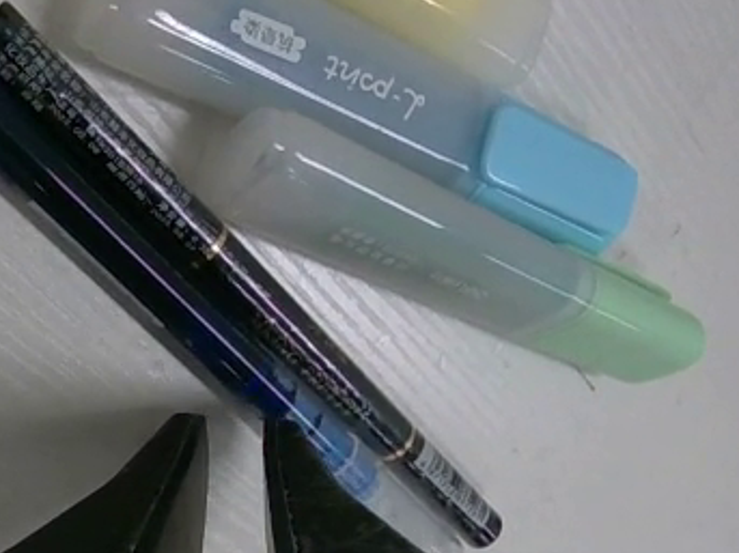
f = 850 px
Q1. Do I correct left or right to get aligned with the pen located at (113, 158)?
A1. Left!

Q2. How far ahead of your fingertips is the blue-capped highlighter located at (175, 9), counting only the way the gripper faces?
A2. Around 35mm to go.

Q3. For the green-capped highlighter located at (285, 179), what's the left/right correction for the gripper?
A3. Roughly 9mm right for the green-capped highlighter located at (285, 179).

Q4. how far till the fingertips are even with the pen located at (113, 158)
A4. Roughly 21mm ahead of the tips.

